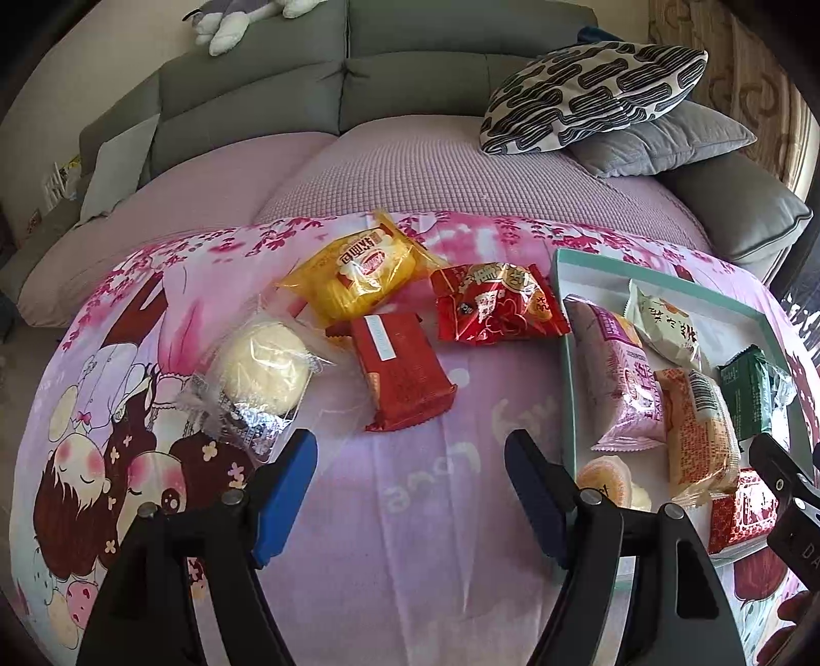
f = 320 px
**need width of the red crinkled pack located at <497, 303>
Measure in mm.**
Roughly 50 millimeters.

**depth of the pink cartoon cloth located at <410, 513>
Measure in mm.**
It's about 145 millimeters away.

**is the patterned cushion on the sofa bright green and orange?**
no, it's black and whitish

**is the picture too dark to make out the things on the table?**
no, it's bright enough to see them

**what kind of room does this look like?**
it looks like a living room with a big sofa behind a covered table.

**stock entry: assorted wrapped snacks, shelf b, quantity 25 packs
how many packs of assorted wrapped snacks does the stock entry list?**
the entry lists 25 packs.

